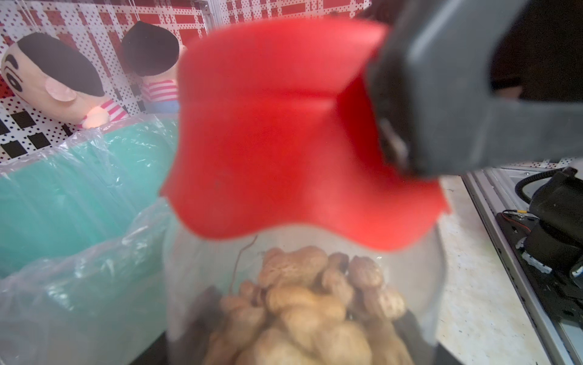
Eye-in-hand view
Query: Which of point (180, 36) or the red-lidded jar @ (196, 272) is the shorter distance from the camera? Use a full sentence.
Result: Out of point (180, 36) and the red-lidded jar @ (196, 272), closest to the camera is the red-lidded jar @ (196, 272).
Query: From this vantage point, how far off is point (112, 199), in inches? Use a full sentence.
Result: The z-distance from the camera to point (112, 199) is 9.9 in.
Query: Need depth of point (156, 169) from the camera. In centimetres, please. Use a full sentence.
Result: Point (156, 169) appears at a camera distance of 29.4 cm.
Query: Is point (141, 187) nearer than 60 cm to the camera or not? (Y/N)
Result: Y
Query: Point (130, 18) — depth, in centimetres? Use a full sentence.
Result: Measured from the camera, point (130, 18) is 43.5 cm away.
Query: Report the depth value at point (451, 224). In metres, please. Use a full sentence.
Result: The depth of point (451, 224) is 0.421 m.
